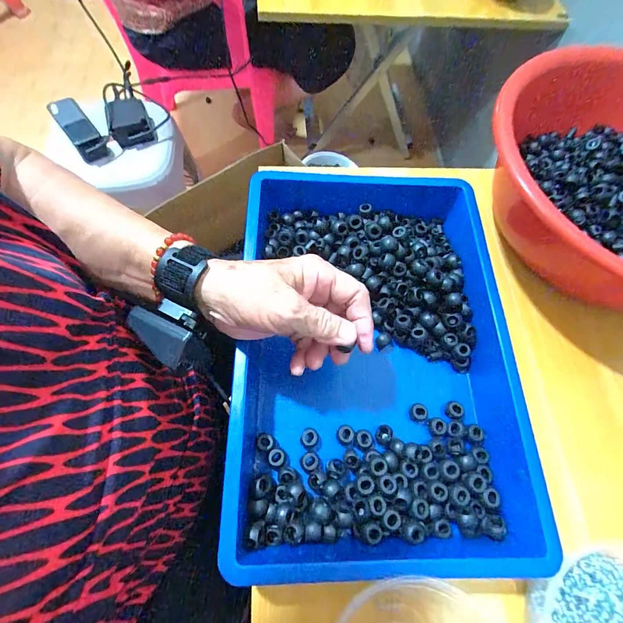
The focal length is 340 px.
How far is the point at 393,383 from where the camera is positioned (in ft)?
1.153

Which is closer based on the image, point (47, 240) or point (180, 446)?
point (47, 240)

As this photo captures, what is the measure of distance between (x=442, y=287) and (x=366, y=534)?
0.772 feet

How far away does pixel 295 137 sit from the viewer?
47.99 inches

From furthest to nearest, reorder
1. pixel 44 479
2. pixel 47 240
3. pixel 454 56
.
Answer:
pixel 454 56 → pixel 47 240 → pixel 44 479

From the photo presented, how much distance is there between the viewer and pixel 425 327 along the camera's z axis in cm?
34.4

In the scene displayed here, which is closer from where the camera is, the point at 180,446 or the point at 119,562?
the point at 119,562

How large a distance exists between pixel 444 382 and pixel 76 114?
33.25 inches

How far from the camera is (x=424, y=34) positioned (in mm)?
681

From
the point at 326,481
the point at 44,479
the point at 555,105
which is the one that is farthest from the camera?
the point at 555,105

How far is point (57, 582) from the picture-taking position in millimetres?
172

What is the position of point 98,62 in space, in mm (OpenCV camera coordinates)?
(-849, -990, 1343)

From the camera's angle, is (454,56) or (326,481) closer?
(326,481)

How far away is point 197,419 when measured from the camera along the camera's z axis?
13.48 inches

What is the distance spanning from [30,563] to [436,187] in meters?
0.436

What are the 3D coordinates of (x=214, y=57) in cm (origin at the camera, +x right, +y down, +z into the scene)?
(-20.9, -54.6, 72.6)

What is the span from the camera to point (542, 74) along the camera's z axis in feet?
1.225

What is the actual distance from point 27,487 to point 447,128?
120.9 cm

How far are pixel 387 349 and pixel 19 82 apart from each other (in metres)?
1.954

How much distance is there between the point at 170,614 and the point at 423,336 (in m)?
0.359

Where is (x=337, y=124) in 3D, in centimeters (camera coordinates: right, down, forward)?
(8.5, -61.1, 110.2)

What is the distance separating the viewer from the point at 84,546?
187 millimetres

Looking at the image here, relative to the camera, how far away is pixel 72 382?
22.0 centimetres
